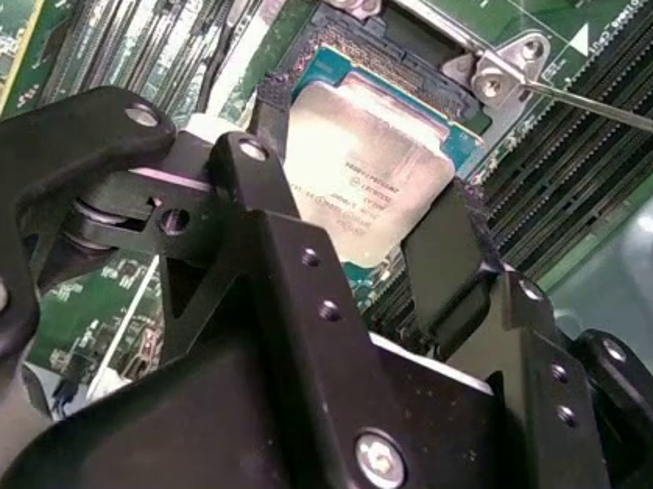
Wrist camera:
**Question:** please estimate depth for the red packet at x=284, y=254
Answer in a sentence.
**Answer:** This photo doesn't show any red packet.

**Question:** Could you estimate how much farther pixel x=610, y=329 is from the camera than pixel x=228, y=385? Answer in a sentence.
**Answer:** How much farther pixel x=610, y=329 is than pixel x=228, y=385 from the camera: 11.6 cm.

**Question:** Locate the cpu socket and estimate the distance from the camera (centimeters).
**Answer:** x=365, y=45, 15.6 cm

